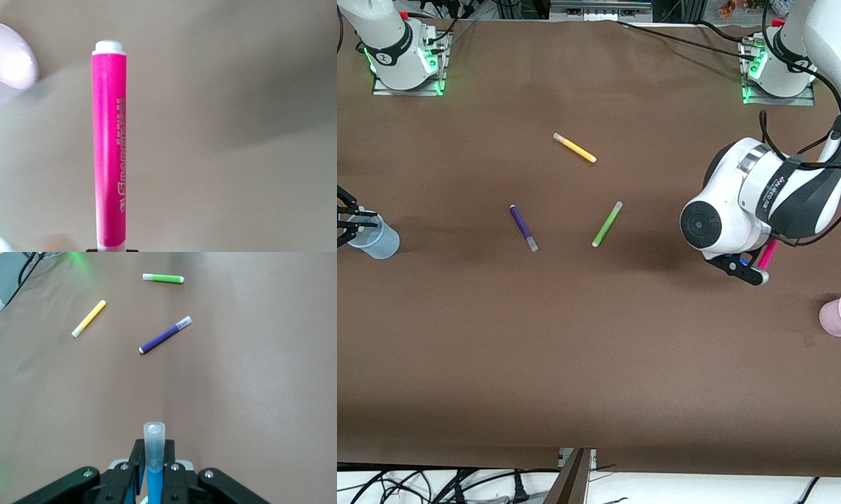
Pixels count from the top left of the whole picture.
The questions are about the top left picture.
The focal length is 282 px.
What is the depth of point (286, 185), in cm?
28.3
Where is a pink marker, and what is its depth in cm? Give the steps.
Position in the image: (111, 143)
Edges: (94, 172), (125, 172)
Size in pixels = 125 − 94 = 31 px
Real size ≈ 1.4 cm
Distance = focal length × real size / size in pixels = 282 × 1.4 / 31 = 12.7 cm
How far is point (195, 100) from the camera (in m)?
0.266
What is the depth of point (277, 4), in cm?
19.1
